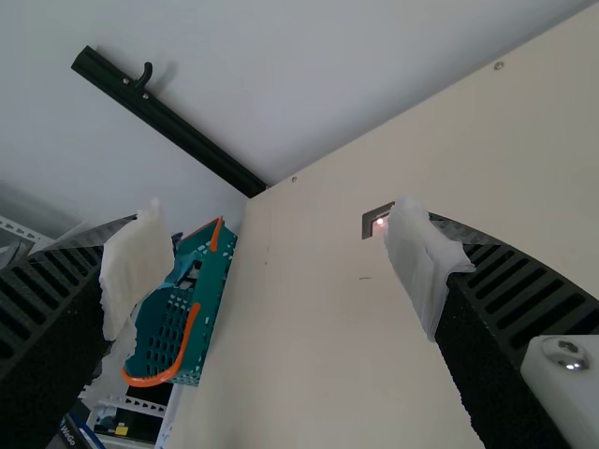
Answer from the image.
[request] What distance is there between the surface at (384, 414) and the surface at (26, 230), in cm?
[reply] Roughly 121.0cm.
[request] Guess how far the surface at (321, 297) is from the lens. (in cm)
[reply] Roughly 58.2cm.
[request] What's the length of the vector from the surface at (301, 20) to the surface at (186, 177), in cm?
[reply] Roughly 52.6cm.
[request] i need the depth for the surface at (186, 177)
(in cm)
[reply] Roughly 98.5cm.
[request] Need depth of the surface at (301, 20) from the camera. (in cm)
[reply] Roughly 61.9cm.
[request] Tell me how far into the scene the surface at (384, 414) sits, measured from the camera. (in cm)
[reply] Roughly 41.6cm.
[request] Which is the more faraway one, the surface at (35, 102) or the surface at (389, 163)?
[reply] The surface at (35, 102).
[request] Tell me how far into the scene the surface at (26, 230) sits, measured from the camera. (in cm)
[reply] Roughly 113.8cm.
